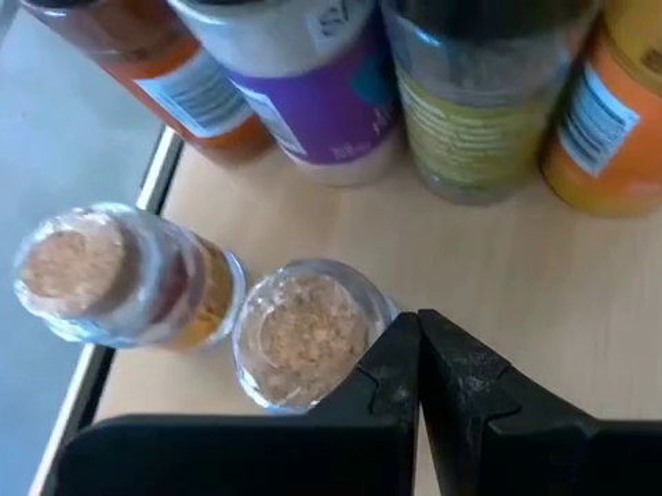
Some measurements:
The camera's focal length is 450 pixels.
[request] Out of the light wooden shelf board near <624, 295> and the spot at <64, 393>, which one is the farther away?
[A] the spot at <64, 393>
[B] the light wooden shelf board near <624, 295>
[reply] A
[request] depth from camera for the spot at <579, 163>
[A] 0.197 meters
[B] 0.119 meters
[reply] B
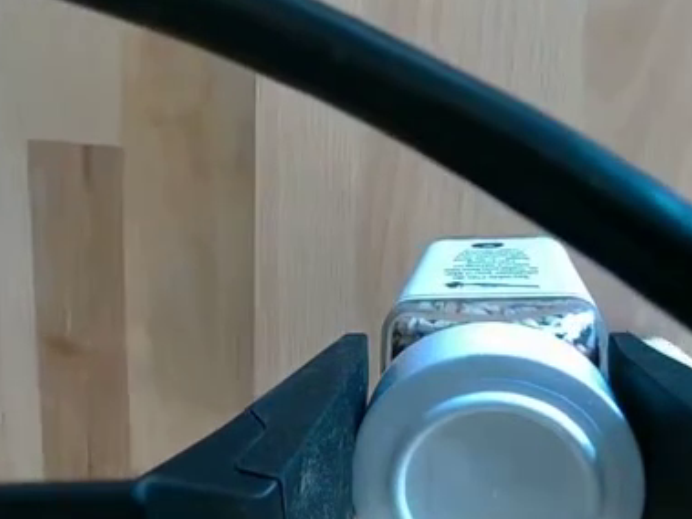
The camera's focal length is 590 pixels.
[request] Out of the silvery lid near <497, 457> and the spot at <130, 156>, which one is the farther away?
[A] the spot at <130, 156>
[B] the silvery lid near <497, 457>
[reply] A
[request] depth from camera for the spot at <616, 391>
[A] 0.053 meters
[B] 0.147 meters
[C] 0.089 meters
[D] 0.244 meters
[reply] C
